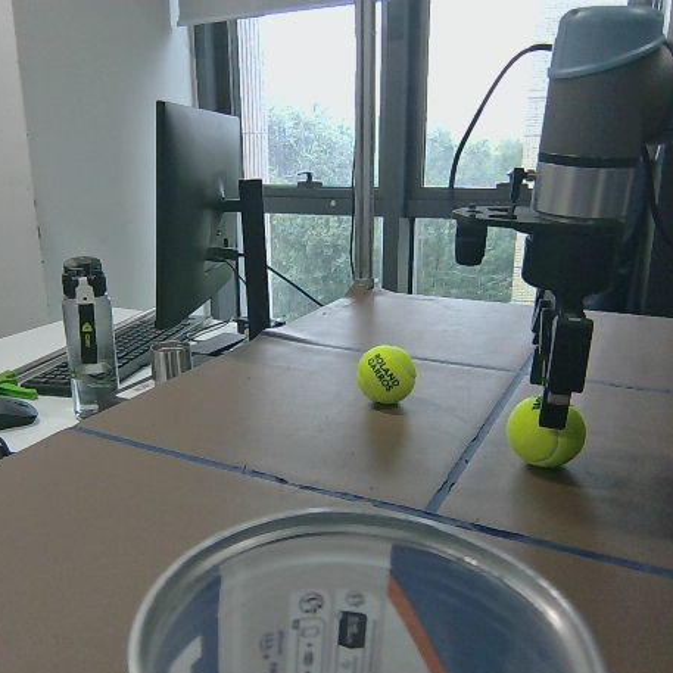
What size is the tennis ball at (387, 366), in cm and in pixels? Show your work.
Physical size ≈ 6.7 cm
Edge pixels: (387, 345), (387, 404)
Apparent size = 404 - 345 = 59 px
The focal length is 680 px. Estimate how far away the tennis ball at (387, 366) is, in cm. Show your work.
Distance = focal length · physical size / apparent size = 680 · 6.7 / 59 = 77.2 cm
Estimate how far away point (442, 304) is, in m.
1.290
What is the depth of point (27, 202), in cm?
219.1
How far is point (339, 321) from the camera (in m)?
1.176
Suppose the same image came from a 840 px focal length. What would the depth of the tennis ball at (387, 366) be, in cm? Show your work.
Distance = focal length · physical size / apparent size = 840 · 6.7 / 59 = 95.4 cm
